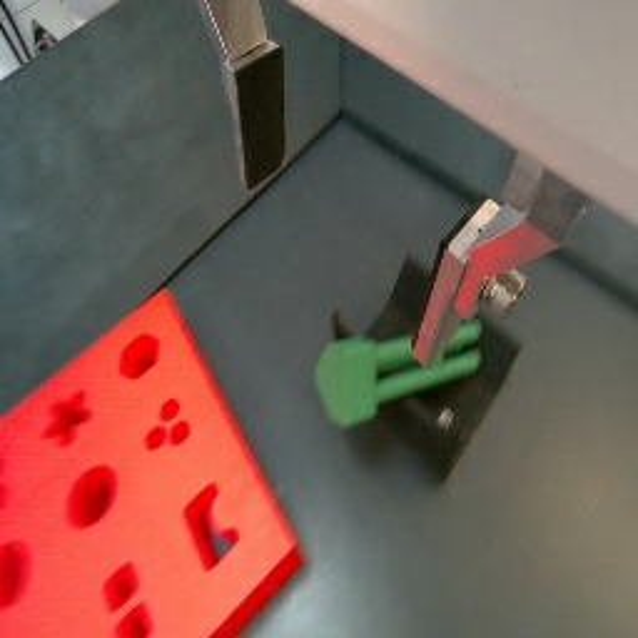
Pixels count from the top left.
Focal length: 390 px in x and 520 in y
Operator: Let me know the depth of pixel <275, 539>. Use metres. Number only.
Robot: 0.274
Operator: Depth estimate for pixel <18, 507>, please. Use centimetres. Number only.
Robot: 31.0
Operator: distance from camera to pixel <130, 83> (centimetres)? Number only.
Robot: 42.5
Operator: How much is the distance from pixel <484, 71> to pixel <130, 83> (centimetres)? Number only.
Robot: 45.7
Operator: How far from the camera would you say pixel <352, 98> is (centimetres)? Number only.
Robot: 52.7
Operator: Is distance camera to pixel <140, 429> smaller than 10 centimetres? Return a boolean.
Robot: false
